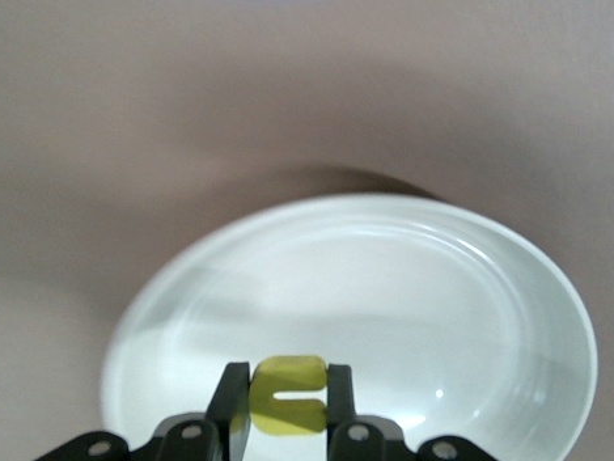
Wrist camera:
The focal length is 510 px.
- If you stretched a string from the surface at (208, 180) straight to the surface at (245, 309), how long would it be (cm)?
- 5.6 centimetres.
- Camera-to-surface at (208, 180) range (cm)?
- 18.8 centimetres.
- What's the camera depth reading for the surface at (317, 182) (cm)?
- 19.0 centimetres.
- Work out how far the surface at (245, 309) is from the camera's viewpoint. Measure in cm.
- 20.8 centimetres.
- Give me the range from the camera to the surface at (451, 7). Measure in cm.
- 16.3 centimetres.
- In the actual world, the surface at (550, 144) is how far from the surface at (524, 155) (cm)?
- 1.0 centimetres.
